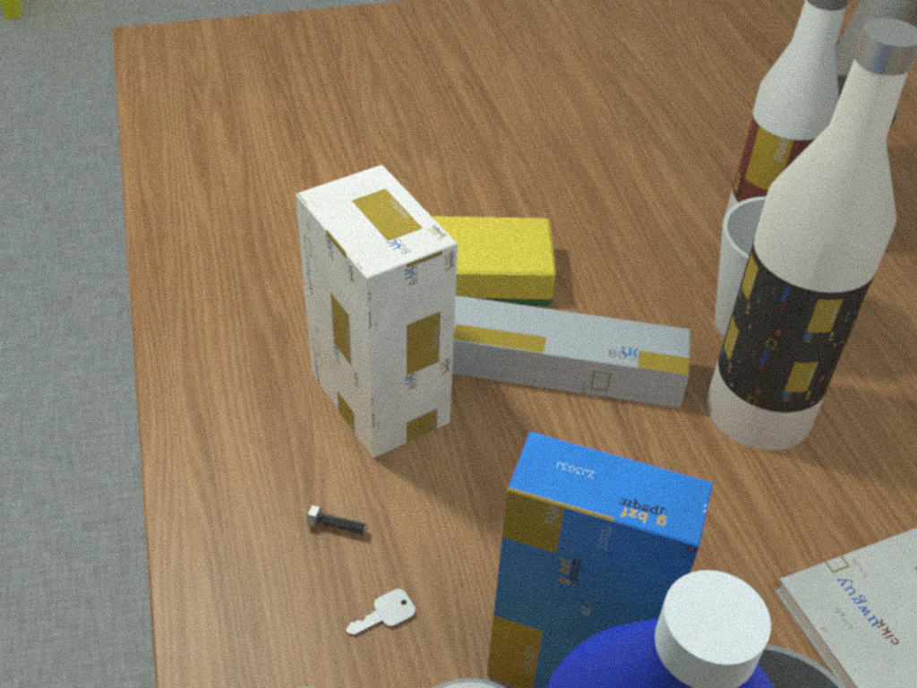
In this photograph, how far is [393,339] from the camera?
2.187 feet

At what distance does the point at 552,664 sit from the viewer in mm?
591

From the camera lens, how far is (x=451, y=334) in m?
0.696

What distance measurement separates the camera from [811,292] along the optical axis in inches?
25.53

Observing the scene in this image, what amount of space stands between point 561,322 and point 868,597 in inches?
10.91

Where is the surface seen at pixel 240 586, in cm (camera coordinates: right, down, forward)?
(-13.4, 14.9, 66.1)

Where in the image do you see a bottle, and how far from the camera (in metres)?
(814, 256), 0.631 metres

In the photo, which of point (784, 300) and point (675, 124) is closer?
point (784, 300)

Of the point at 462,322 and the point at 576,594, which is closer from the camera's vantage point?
the point at 576,594

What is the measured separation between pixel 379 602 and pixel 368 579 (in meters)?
0.020

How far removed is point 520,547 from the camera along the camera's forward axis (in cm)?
52.6

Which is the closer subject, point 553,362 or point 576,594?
point 576,594

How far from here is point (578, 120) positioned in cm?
103.6

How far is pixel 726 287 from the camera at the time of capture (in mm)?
796

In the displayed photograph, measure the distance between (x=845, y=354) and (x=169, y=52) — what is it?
2.363ft

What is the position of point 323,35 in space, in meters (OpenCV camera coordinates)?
(-0.142, -0.325, 1.132)

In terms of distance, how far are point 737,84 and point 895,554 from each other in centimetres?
57.3

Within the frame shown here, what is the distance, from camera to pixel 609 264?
887mm
